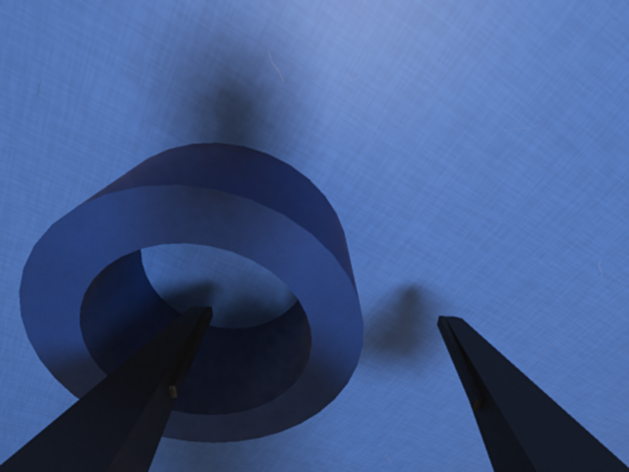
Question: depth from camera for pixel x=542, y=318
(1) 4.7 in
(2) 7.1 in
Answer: 2

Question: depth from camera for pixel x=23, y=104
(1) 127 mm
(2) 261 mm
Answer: 1

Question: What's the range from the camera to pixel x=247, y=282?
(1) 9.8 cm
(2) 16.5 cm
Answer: 2

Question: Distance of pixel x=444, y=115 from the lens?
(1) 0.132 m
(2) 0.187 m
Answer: 1

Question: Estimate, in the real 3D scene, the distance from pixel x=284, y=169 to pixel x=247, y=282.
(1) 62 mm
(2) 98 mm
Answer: 1

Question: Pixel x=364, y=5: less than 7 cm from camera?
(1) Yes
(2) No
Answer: 2

